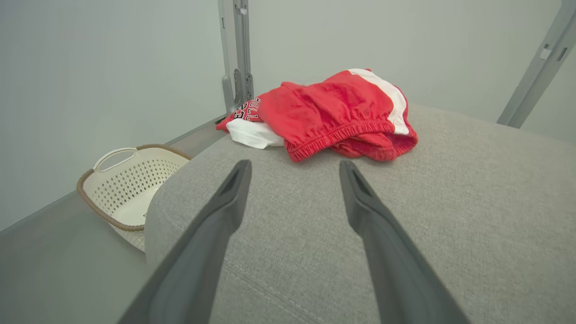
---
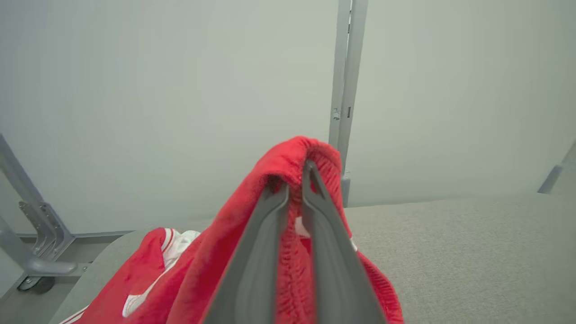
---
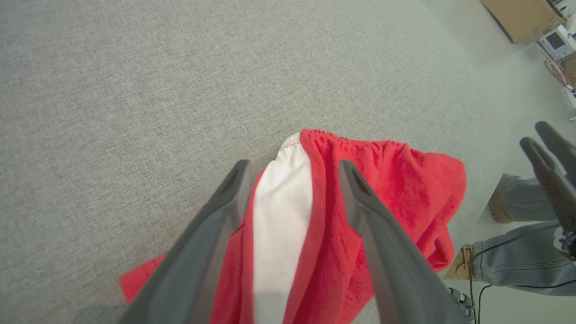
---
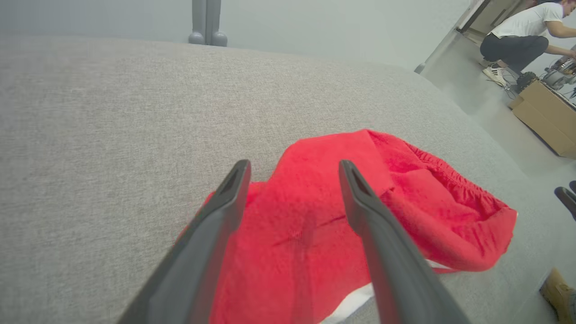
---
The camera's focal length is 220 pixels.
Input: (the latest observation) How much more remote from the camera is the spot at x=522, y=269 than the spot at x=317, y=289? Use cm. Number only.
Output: 12.2
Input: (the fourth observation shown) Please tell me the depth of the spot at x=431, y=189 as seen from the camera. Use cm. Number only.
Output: 18.3
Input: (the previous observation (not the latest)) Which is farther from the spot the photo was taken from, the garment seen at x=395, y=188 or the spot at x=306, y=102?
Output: spot at x=306, y=102
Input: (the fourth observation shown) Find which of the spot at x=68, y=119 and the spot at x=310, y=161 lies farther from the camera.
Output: spot at x=68, y=119
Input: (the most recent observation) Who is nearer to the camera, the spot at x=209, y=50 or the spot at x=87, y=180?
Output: spot at x=87, y=180
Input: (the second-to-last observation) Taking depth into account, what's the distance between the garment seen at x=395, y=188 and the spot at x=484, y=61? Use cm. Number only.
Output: 175.0
